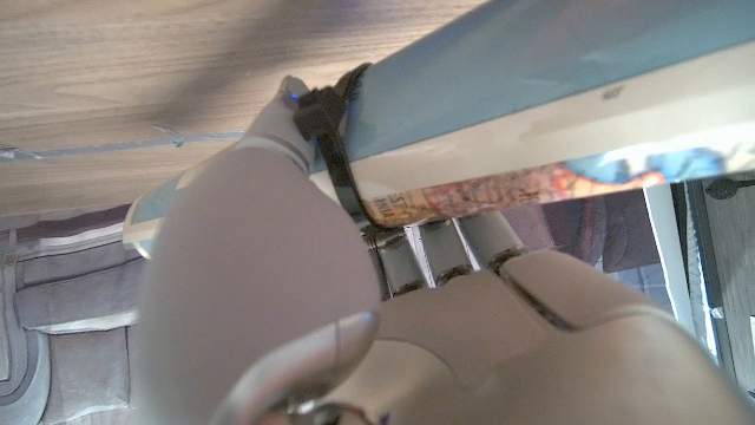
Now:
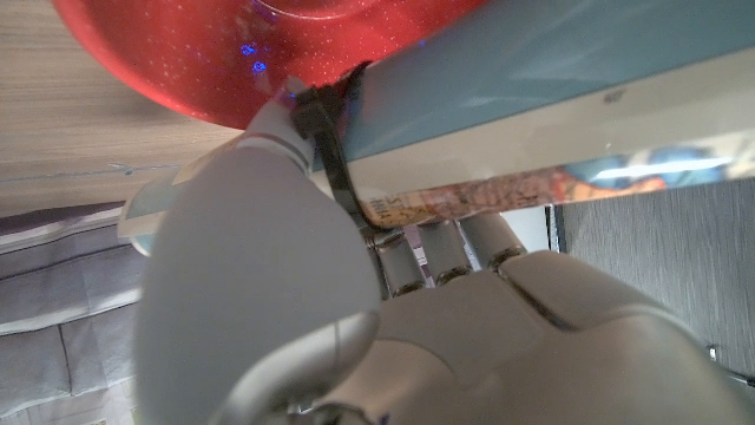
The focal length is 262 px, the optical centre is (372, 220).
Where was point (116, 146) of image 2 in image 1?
[145, 81]
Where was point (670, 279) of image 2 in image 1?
out of view
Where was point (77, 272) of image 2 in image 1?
[144, 271]
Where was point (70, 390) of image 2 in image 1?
[128, 400]
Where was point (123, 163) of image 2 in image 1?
[169, 126]
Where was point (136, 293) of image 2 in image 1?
hidden
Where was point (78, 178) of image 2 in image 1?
[130, 154]
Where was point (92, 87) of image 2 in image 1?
out of view
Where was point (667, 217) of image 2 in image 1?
out of view
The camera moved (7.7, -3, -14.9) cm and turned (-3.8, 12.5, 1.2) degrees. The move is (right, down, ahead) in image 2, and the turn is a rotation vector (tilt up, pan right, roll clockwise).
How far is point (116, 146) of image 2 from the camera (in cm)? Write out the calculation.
In image 1: (145, 81)
Lens distortion: small, but non-square pixels can throw off triangulation
Depth by eye ≈ 30.5 cm
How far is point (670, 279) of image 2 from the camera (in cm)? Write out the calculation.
In image 1: out of view, so can't triangulate
Depth by eye ≈ 131.9 cm
